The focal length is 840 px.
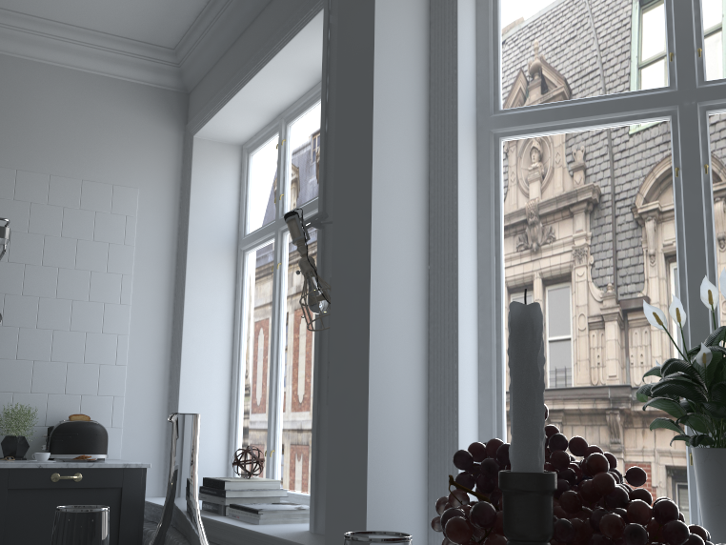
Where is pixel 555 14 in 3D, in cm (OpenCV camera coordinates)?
(68, -91, 298)

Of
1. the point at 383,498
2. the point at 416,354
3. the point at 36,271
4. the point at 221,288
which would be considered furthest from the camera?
the point at 221,288

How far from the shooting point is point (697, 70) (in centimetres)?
272

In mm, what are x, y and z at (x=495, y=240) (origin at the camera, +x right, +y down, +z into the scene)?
(456, -109, 2894)

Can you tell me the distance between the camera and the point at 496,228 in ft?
9.51

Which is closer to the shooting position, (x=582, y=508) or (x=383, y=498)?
(x=582, y=508)

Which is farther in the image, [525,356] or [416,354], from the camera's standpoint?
[416,354]

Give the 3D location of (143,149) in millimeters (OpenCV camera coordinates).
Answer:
(-1253, -704, 4846)

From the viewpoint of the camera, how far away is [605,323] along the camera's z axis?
2711 millimetres

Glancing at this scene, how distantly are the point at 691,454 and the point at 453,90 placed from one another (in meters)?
1.36

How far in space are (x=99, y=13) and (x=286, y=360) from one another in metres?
2.08

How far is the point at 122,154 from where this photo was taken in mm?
4784

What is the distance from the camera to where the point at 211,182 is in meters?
4.92

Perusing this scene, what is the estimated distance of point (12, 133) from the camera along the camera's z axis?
4.52m

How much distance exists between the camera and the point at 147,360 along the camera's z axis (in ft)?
15.3

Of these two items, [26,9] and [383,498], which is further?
[26,9]

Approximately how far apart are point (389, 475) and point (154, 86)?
3315mm

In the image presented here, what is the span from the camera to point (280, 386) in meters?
4.25

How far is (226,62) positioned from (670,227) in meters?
2.64

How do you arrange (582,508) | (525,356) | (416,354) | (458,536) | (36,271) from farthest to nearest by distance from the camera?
(36,271) → (416,354) → (582,508) → (458,536) → (525,356)

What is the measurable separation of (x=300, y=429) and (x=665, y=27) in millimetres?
2351

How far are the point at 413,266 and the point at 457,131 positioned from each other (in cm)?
49

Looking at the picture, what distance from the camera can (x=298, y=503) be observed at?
12.7 ft
